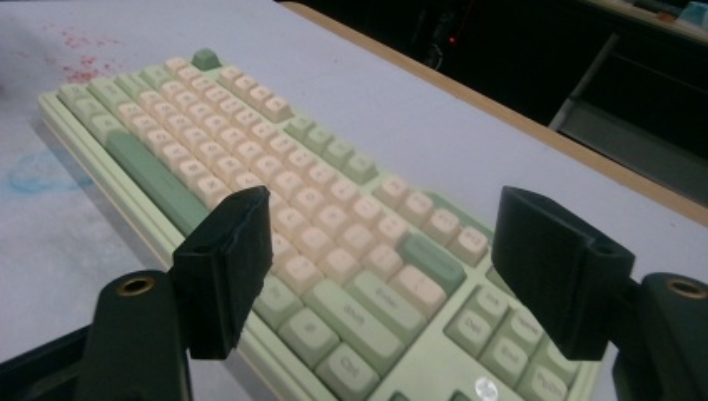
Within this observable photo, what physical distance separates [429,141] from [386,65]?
0.558 ft

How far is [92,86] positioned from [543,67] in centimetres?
165.5

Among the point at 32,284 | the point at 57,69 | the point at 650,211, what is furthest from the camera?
the point at 650,211

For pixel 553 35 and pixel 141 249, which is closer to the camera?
pixel 141 249

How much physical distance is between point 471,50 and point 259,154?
1.746m

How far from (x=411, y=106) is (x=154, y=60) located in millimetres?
270

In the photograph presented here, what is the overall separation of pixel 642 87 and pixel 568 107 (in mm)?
237

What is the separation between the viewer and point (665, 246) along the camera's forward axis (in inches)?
12.16

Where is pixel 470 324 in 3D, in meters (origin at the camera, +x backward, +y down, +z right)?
(-0.173, 0.060, 0.056)

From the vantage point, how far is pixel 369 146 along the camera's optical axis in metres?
0.329

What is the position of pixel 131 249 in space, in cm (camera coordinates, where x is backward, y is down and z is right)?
(-20.0, 2.7, -12.3)

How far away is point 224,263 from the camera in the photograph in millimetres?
70

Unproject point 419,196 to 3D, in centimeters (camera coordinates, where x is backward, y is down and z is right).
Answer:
(-22.4, -0.2, 4.1)

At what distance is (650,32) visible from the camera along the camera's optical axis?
39.66 inches

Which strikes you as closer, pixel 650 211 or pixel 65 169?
pixel 65 169

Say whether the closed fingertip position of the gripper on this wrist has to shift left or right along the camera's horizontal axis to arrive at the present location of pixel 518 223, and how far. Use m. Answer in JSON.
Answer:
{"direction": "right", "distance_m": 0.033}

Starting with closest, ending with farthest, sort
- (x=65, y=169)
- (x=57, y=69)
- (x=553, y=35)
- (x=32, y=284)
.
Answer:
(x=32, y=284), (x=65, y=169), (x=57, y=69), (x=553, y=35)

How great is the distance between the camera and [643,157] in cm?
138.4

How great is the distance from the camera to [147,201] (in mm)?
201

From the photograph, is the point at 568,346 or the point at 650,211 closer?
the point at 568,346

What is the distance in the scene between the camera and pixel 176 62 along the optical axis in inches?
11.65

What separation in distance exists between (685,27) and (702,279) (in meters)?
1.020

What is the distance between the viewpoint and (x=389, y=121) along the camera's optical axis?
0.371 meters

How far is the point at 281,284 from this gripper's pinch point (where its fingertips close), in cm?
8.0

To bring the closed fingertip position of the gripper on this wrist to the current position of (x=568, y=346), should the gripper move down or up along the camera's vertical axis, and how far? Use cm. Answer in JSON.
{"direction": "down", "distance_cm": 2.4}

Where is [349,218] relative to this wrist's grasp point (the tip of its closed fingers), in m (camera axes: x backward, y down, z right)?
(-0.100, 0.004, -0.011)

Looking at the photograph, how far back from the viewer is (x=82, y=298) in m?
0.176
